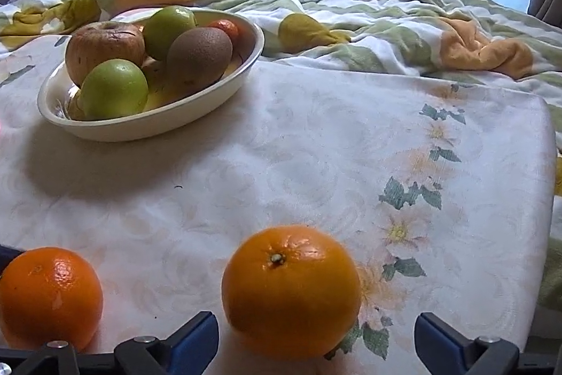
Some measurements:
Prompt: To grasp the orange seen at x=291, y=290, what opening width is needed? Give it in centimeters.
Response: 5.3 centimeters

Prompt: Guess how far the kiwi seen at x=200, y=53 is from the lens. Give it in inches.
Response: About 10.5 inches.

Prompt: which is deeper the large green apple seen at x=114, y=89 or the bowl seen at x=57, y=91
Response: The bowl.

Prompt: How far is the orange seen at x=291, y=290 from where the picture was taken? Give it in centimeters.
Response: Estimated at 14.0 centimeters.

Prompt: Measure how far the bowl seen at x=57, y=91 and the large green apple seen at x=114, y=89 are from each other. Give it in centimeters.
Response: Somewhere around 9.8 centimeters.

